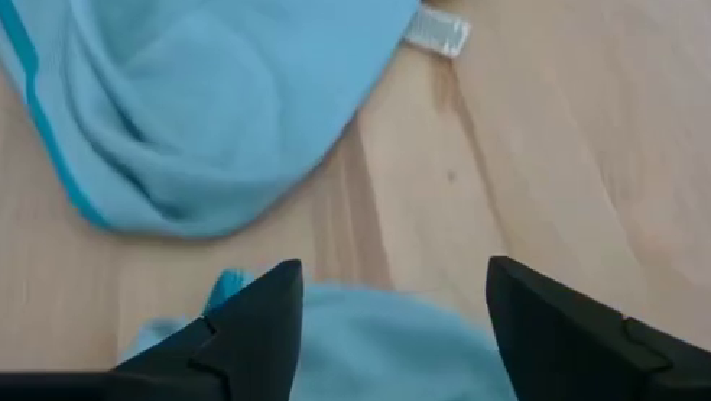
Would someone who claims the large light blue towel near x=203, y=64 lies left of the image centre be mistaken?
No
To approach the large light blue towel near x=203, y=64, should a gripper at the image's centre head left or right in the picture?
Left
